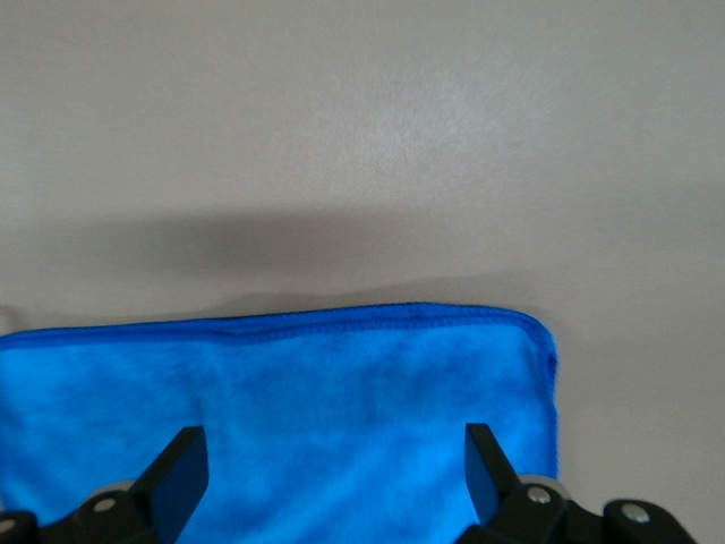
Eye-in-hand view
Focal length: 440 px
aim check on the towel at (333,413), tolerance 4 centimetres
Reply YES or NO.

YES

